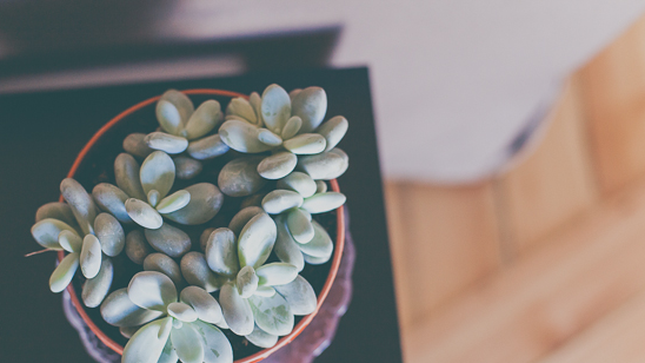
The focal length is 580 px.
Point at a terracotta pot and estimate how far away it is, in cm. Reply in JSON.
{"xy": [255, 355], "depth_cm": 24.8}
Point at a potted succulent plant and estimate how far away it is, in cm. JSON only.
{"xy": [201, 229], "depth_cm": 25.1}
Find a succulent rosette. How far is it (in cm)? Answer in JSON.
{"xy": [251, 279], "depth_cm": 21.5}
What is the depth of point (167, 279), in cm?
22.3
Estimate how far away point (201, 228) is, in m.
0.25
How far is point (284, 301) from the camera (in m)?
0.23
